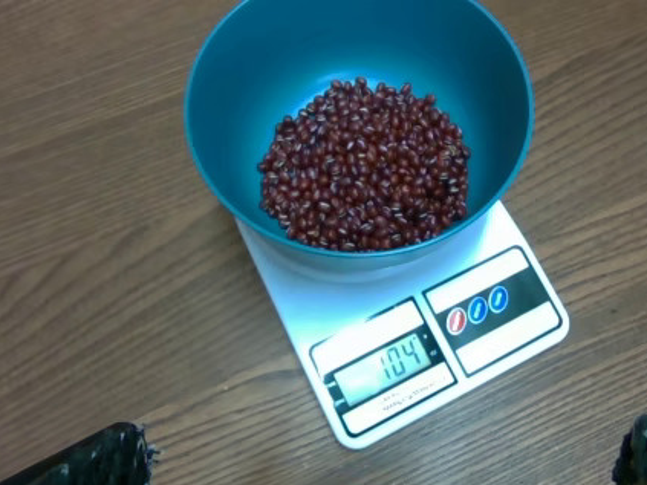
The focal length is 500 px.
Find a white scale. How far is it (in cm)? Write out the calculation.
Location: (410, 331)
Edge pixels: (291, 339), (515, 227)
Apparent size = sqrt((515 - 291)^2 + (339 - 227)^2) = 250 px
Physical size ≈ 15.1 cm
Distance = focal length * physical size / apparent size = 500 * 15.1 / 250 = 30.2 cm
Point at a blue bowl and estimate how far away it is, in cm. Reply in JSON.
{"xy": [288, 45], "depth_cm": 28.6}
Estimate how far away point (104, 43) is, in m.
0.375
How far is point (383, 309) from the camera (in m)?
0.289
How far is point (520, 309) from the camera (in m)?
0.295
